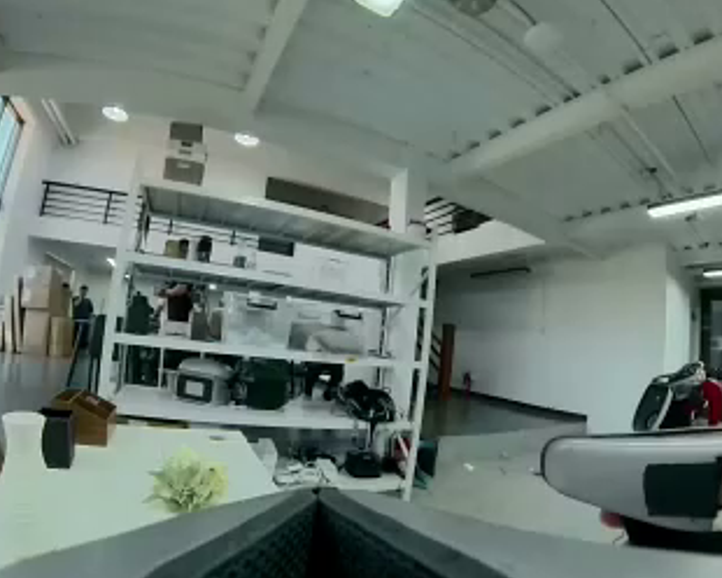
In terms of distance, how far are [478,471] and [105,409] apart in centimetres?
333.0

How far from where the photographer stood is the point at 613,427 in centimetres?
438.0

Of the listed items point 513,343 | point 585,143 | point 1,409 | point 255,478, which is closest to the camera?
point 255,478

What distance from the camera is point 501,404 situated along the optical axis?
570.6 cm

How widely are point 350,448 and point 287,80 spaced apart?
9.034 feet

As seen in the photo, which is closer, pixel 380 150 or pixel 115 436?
pixel 115 436

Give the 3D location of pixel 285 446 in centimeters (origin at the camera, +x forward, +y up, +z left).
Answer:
(238.0, -115.9, 53.8)

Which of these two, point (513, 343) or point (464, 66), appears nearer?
point (464, 66)

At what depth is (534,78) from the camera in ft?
6.745

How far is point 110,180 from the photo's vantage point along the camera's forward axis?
604.8 centimetres

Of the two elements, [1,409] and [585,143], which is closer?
[1,409]

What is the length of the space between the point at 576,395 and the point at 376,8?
5.635m

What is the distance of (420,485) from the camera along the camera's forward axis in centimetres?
257.8

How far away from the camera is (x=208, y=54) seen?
195.9 centimetres

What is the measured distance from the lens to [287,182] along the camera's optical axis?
7543 millimetres

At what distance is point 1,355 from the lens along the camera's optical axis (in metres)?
3.266

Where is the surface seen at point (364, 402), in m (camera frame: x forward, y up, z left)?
(2.248, -0.744, -0.034)

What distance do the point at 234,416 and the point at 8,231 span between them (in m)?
6.310

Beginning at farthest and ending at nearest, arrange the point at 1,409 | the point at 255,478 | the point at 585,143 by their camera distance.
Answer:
the point at 585,143
the point at 1,409
the point at 255,478

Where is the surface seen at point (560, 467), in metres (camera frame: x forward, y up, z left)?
(0.132, -0.074, -0.087)

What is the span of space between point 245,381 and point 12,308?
498.0 cm

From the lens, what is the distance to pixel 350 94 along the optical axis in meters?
2.422

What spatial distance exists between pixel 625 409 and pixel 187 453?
224.20 inches
